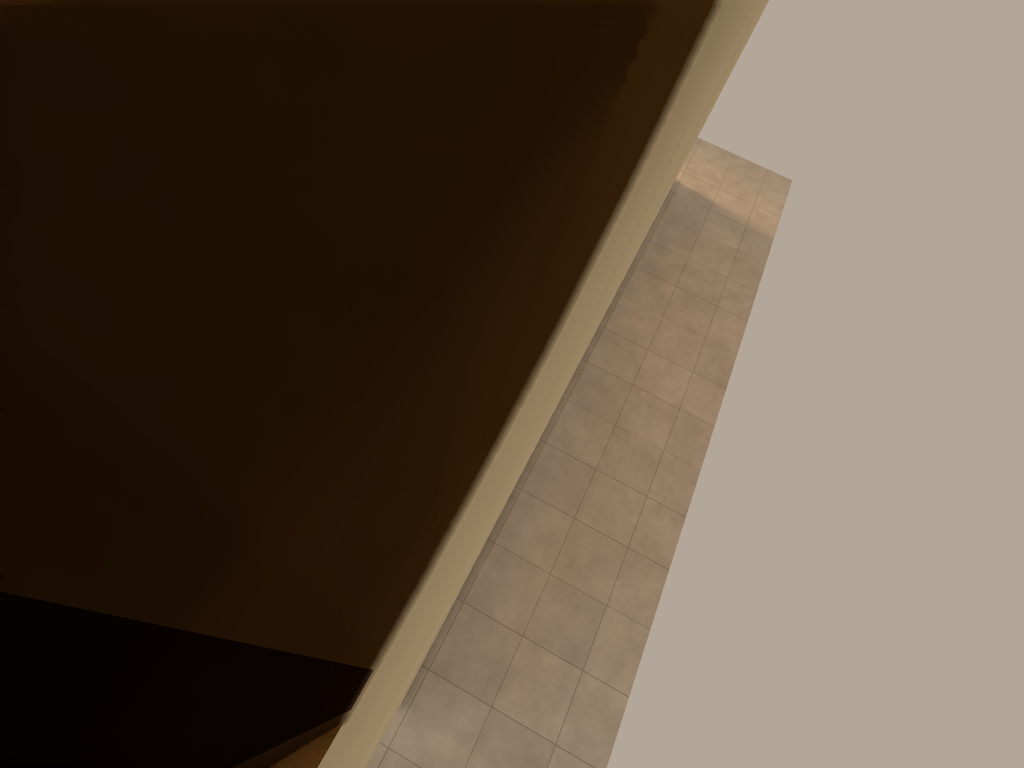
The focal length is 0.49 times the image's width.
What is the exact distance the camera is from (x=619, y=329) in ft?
11.422

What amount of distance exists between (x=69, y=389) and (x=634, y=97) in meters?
0.610

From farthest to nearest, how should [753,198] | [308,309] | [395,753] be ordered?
[753,198] > [395,753] > [308,309]

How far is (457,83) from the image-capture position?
0.587ft

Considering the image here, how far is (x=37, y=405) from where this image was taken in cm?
9.2

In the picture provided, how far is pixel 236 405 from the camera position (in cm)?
15.0

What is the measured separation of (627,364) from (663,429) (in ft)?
1.571

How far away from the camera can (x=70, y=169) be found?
7.9 centimetres

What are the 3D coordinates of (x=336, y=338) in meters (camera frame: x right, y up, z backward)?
(-0.063, 0.016, -0.188)

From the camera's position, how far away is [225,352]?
0.438 feet

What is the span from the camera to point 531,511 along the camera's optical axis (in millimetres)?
2776

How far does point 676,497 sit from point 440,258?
295.6cm

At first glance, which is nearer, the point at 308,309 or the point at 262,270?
the point at 262,270

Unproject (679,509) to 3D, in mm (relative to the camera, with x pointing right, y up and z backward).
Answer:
(938, -703, -2919)

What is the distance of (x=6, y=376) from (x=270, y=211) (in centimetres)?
6.1

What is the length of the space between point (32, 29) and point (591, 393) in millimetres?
3182

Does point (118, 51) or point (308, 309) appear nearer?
point (118, 51)

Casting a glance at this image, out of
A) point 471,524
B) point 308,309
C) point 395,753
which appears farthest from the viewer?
point 395,753

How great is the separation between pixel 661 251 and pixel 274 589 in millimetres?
4015

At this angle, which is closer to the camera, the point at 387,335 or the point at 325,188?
the point at 325,188

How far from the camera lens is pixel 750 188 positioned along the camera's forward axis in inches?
176.16

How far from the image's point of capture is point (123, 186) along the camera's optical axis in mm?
88

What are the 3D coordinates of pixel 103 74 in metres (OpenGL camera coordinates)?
(-0.060, 0.045, -0.077)
